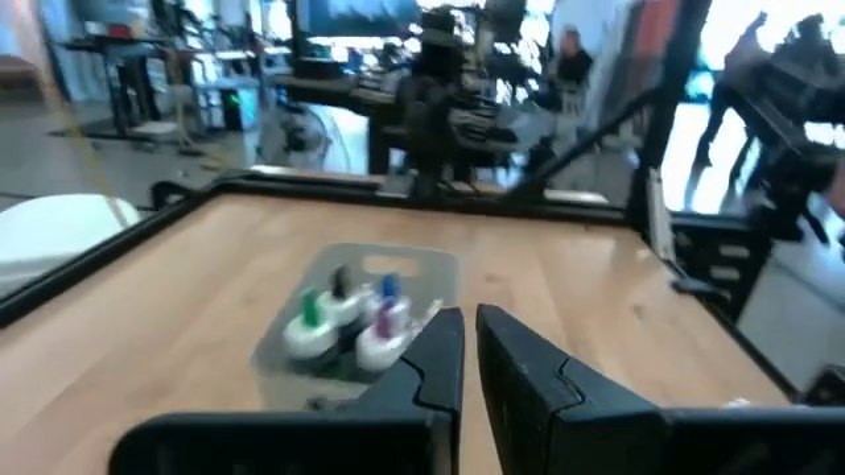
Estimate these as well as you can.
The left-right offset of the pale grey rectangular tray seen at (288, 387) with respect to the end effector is ninety-three millimetres left.
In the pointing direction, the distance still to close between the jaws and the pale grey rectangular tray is one hundred fourteen millimetres.
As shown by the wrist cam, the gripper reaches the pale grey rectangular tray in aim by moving down.
